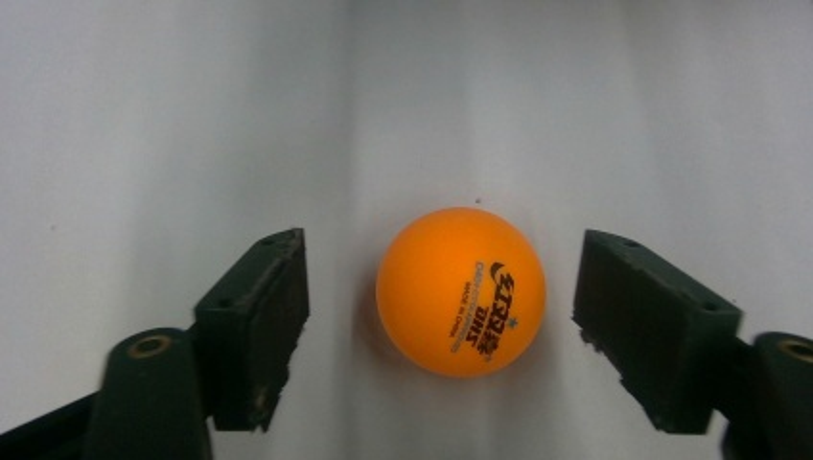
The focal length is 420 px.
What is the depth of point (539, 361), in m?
0.116
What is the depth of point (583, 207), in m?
0.128
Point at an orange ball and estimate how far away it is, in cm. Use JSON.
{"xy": [461, 276], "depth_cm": 8.4}
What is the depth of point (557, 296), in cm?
12.1
